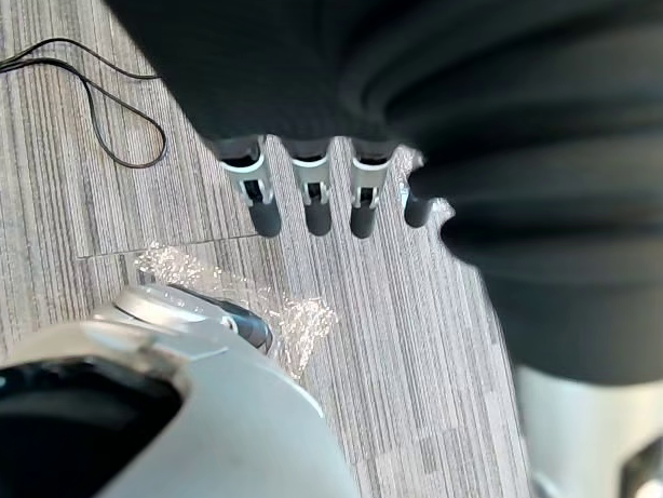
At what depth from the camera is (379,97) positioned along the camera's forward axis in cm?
6.6

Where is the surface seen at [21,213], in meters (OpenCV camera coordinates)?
(-0.482, -0.055, 0.527)

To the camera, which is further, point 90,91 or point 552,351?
point 90,91

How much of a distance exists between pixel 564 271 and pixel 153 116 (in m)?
0.665

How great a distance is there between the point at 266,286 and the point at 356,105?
54.6cm

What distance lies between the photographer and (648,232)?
53mm

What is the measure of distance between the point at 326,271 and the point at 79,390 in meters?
0.469

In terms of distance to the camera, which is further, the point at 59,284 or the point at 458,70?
the point at 59,284

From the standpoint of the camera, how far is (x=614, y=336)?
0.060m

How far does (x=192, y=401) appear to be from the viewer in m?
0.169

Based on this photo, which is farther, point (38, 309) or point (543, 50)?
point (38, 309)

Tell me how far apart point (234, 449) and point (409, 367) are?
56.0 cm

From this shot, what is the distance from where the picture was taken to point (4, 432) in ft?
0.466

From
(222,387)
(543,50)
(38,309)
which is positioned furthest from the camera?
(38,309)

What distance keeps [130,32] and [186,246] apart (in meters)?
0.546

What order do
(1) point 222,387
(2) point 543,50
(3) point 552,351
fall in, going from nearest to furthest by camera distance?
(2) point 543,50, (3) point 552,351, (1) point 222,387

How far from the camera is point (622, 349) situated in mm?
60

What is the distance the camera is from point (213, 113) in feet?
0.279

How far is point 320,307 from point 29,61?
619mm

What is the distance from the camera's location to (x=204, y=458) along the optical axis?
14.0cm

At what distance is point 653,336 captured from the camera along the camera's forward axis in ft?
0.190

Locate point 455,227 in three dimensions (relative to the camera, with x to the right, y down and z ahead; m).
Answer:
(0.029, -0.005, 0.074)

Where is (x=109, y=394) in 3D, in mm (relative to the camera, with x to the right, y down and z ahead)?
(-113, 74, 169)
